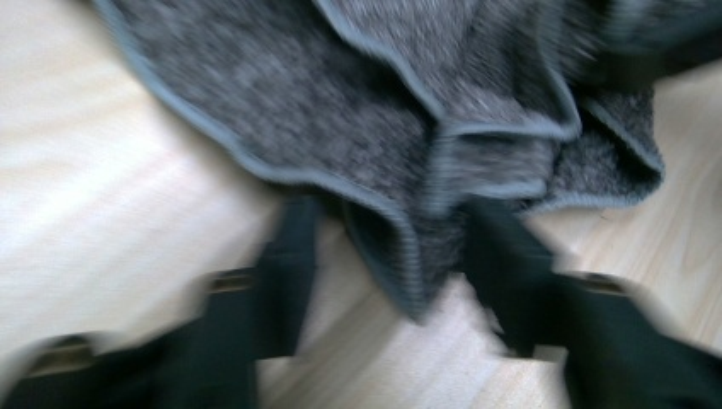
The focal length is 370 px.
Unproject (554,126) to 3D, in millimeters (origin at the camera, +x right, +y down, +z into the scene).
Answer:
(70, -28, 133)

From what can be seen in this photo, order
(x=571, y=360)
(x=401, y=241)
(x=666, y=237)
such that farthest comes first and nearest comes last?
(x=666, y=237)
(x=401, y=241)
(x=571, y=360)

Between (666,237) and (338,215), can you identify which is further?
(666,237)

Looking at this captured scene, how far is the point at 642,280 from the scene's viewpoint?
14.7cm

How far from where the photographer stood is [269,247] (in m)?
0.07

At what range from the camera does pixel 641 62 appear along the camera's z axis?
4.56 inches

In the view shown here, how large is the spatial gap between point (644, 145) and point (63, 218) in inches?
8.13

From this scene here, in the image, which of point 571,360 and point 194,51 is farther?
point 194,51

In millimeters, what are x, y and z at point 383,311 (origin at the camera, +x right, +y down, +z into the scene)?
(7, 32, 113)

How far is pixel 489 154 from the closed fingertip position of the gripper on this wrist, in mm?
39

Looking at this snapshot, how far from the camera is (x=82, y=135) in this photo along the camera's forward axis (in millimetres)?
109

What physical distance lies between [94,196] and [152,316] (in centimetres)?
3.8

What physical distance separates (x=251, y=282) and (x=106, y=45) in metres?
0.11

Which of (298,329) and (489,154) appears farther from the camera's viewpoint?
(489,154)

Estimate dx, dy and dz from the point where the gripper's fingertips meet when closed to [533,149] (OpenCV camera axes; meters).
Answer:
(0.048, -0.026, 0.008)

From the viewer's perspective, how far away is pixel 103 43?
121 millimetres

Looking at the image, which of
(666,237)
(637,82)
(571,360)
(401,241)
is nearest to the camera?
(571,360)

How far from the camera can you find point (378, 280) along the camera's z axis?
103 millimetres

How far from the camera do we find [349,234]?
0.10 metres

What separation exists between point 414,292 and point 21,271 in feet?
0.33

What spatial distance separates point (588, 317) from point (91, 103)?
140 millimetres

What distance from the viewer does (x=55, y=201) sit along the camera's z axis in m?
0.10

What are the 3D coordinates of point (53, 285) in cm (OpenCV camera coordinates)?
(-7.8, 2.0, 9.3)

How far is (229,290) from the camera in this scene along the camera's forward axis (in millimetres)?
63

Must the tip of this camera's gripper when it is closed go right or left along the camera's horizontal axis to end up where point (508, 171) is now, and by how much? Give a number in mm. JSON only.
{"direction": "right", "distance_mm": 37}

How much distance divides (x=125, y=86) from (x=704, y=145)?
268 millimetres

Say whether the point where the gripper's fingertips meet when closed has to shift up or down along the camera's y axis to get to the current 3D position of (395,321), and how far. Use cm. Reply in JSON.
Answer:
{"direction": "down", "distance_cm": 2.8}
